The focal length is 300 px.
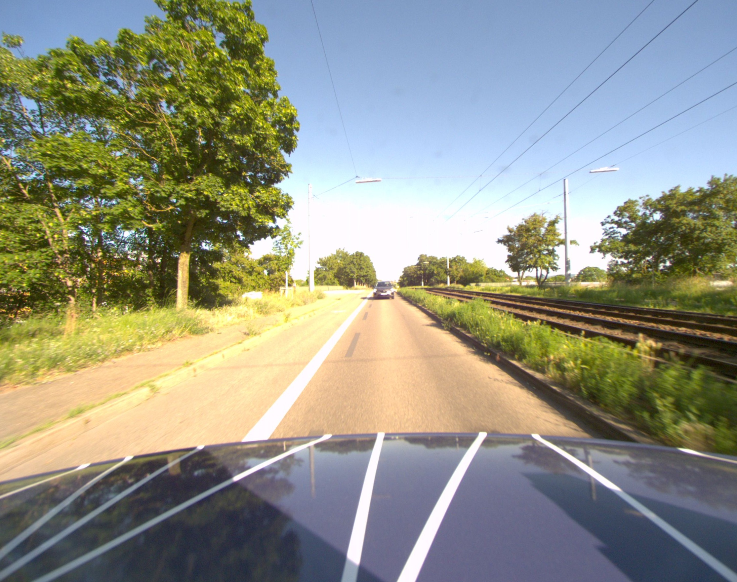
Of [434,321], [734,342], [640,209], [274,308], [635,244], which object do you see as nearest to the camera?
[734,342]

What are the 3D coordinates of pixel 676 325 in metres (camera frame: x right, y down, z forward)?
(9.14, 1.01, 8.56)

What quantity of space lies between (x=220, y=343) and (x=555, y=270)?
1392 inches

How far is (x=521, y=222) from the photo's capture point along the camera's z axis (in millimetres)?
37570

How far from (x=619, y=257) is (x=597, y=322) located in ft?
95.6

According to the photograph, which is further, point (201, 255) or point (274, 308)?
point (201, 255)

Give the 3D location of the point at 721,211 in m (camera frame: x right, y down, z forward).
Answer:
(25.92, -5.85, 20.81)

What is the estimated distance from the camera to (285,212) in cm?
1070

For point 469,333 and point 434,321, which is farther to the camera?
point 434,321

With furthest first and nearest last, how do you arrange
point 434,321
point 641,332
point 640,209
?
point 640,209
point 434,321
point 641,332

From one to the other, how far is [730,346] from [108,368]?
12.0 metres

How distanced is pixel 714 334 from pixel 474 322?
518 cm

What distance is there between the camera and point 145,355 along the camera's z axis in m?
7.06

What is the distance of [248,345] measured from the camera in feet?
26.6

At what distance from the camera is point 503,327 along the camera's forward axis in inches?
269

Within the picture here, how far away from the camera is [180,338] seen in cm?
863

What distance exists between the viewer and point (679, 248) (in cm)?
2280

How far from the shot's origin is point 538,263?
31.9 m

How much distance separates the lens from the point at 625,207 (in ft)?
97.3

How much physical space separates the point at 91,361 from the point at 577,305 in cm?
1662

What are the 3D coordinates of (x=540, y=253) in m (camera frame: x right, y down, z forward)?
(19.14, -4.13, 32.49)

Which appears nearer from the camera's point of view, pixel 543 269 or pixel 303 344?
pixel 303 344

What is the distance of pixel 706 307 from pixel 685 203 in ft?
65.8
